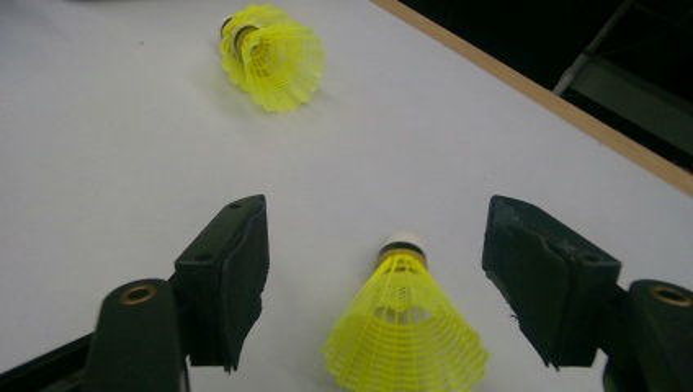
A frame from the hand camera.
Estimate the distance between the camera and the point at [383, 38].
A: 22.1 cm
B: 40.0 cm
B
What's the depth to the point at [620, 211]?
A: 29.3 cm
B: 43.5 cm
A
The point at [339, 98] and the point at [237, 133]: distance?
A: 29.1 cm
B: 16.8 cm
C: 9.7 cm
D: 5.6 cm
C
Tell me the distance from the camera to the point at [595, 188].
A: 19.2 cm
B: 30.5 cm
B
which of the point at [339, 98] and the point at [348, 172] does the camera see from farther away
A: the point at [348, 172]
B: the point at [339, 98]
B
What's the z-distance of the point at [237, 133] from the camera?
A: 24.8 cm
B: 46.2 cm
A
